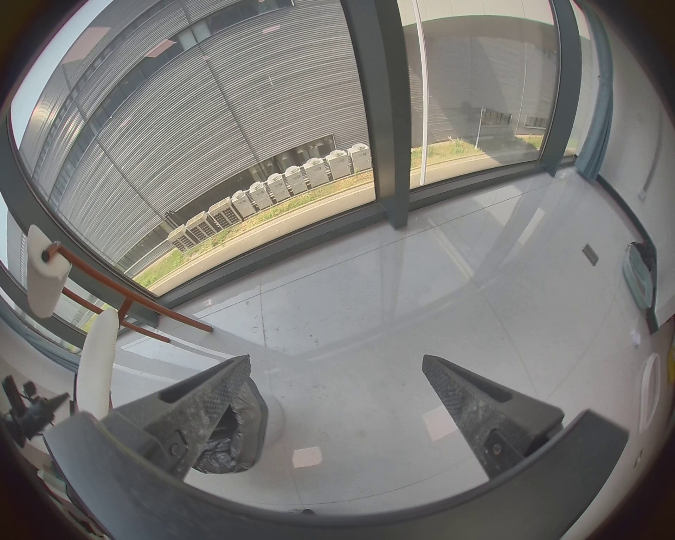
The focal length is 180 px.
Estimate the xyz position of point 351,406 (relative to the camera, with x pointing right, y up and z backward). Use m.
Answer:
(0.046, -0.399, -0.460)

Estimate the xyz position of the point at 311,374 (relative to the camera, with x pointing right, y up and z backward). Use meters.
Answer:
(-0.080, -0.333, -0.539)

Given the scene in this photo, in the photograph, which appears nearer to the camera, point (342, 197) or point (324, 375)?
point (324, 375)

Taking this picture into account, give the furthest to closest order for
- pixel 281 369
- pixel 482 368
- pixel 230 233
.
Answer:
pixel 230 233, pixel 281 369, pixel 482 368

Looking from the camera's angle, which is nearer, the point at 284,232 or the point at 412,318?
the point at 412,318

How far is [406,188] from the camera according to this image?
0.62 meters

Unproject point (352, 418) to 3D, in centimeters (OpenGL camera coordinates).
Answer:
(4.6, -42.6, -44.1)

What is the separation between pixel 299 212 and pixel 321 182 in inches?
6.67

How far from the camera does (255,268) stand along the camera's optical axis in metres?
0.84

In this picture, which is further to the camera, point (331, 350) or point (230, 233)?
point (230, 233)

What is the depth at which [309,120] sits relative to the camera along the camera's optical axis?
0.50 m

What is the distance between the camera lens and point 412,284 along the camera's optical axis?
2.061ft

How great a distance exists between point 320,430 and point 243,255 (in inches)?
31.89

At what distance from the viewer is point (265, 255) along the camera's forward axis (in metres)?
0.81

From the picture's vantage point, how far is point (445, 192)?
0.79m

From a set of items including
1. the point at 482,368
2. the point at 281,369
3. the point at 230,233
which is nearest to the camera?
the point at 482,368

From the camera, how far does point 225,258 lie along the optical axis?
0.86 meters

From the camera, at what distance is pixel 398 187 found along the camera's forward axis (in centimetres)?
61.5

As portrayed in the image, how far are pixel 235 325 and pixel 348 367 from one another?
1.658 ft

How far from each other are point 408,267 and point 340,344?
37.4cm

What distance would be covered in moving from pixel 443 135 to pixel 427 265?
0.59m

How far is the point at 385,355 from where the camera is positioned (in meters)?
0.52

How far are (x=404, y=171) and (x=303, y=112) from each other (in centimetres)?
38.9
